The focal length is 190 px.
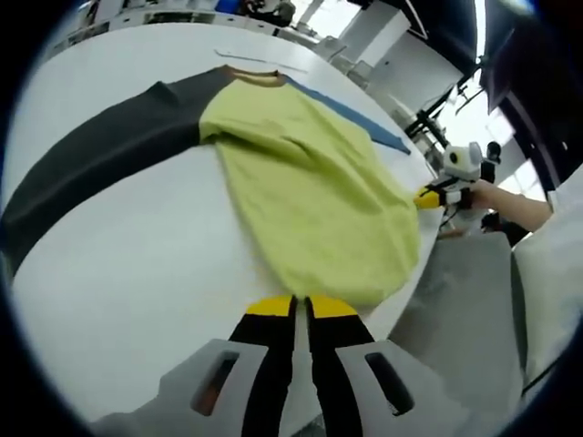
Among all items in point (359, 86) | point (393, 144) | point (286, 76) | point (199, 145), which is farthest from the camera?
point (359, 86)

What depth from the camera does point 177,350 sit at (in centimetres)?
7.7

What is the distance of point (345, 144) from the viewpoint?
10.74 inches

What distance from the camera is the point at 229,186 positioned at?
15.5 centimetres

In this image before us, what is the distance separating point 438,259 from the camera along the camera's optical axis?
30.3 cm

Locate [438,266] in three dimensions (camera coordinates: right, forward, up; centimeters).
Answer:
(26.8, 29.1, -10.0)

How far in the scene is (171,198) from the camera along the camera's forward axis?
0.405 feet

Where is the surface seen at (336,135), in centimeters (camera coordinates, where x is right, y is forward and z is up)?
(5.8, 27.8, 12.3)

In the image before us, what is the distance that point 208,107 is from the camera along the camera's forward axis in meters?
0.186

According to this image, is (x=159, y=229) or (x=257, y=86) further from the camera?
(x=257, y=86)

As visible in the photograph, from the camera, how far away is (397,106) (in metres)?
1.794

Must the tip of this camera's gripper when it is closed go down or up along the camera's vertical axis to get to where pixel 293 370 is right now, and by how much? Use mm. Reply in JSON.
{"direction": "down", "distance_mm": 60}

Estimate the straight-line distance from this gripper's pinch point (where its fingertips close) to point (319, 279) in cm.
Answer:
2.8

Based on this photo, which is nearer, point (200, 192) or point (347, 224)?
point (200, 192)

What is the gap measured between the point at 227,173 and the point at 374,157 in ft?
0.824

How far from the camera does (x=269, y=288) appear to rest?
0.426 ft

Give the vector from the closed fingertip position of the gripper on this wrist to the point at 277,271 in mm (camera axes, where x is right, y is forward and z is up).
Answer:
(-13, 12, 9)

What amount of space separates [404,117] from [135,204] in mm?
2483

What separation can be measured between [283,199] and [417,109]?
500.8 centimetres

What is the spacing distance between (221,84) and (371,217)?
0.285m

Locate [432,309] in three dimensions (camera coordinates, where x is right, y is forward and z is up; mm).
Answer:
(207, 220, -148)

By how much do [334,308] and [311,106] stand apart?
31.6cm

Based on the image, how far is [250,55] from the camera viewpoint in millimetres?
369

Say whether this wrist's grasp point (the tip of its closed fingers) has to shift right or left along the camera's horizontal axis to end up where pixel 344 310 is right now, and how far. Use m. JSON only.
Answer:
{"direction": "right", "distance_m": 0.026}

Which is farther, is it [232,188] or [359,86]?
[359,86]

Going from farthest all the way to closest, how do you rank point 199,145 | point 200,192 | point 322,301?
1. point 199,145
2. point 200,192
3. point 322,301

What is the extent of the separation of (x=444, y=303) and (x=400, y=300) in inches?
5.26
